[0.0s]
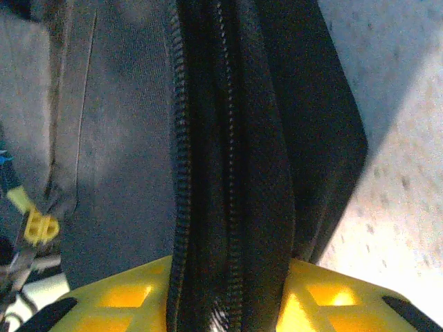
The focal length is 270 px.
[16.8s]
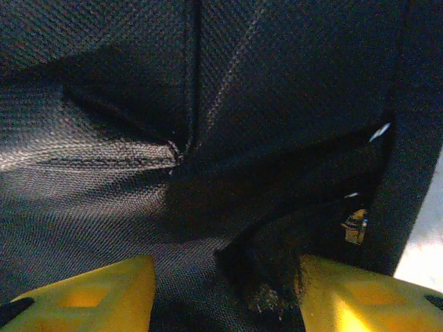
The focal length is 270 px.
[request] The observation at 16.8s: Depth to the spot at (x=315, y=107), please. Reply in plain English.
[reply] About 3.3 inches from the camera.
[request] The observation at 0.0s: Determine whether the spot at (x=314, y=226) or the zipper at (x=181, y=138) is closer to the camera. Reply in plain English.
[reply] The zipper at (x=181, y=138) is in front.
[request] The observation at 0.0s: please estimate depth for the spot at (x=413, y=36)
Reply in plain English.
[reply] It's about 3.4 inches away.
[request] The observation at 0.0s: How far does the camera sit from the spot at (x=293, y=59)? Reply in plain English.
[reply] Somewhere near 4.1 inches.
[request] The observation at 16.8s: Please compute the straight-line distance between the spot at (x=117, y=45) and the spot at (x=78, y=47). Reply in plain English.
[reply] Around 0.5 inches, point to point.
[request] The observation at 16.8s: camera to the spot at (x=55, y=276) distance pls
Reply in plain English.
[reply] That's 4.5 inches.
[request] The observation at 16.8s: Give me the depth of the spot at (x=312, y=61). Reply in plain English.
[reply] Somewhere near 3.1 inches.
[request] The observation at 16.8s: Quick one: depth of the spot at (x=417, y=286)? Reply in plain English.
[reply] Estimated at 2.7 inches.
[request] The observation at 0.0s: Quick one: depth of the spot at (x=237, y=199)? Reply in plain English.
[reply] That's 2.9 inches.
